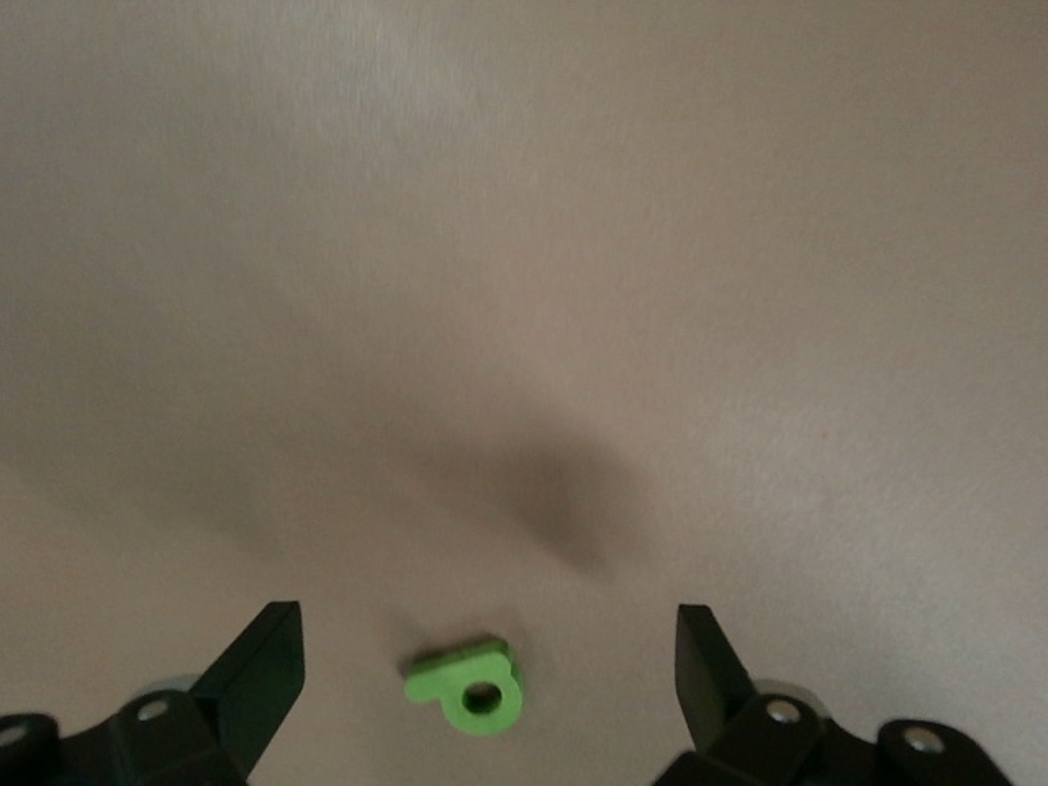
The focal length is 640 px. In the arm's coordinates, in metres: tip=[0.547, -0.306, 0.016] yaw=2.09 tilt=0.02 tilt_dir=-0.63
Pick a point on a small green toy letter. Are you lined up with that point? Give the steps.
Small green toy letter: at (475, 680)
Going straight down, the gripper lands at: (496, 602)
Error right in the image ≈ -0.006 m
Error up in the image ≈ -0.021 m
Image right, in the arm's axes = (cos(yaw), sin(yaw)) = (cos(2.09), sin(2.09)) = (-0.496, 0.868)
Image up, in the arm's axes = (-sin(yaw), cos(yaw)) = (-0.868, -0.496)
Move = error right × image right + error up × image up = -0.006 × (-0.496, 0.868) + (-0.021) × (-0.868, -0.496) = (0.021, 0.005) m
New position = tip + move = (0.547, -0.306) + (0.021, 0.005) = (0.568, -0.301) m
Distance to move = √(0.021² + 0.005²) = 0.022 m
Lined up (within 0.02 m)? 0.022 ≥ 0.02, so no
